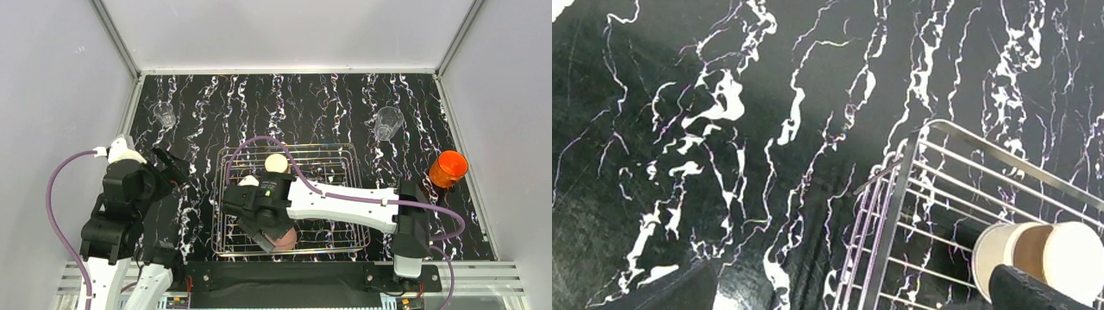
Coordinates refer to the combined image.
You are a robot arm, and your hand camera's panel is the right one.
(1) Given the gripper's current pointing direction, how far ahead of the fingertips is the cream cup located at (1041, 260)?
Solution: Around 128 mm to go.
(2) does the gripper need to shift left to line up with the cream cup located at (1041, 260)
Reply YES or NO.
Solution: NO
